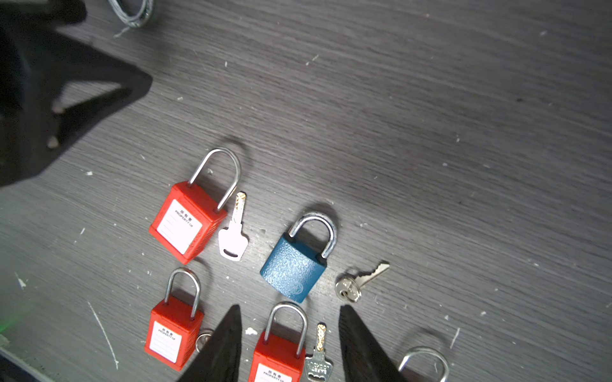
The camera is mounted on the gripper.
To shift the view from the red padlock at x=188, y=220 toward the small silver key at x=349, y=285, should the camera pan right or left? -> right
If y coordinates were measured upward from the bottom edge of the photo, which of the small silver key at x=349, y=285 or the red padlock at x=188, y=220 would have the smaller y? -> the small silver key
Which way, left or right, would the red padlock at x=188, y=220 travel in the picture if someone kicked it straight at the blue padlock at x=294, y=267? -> right
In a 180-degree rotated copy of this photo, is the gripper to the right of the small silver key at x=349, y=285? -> yes
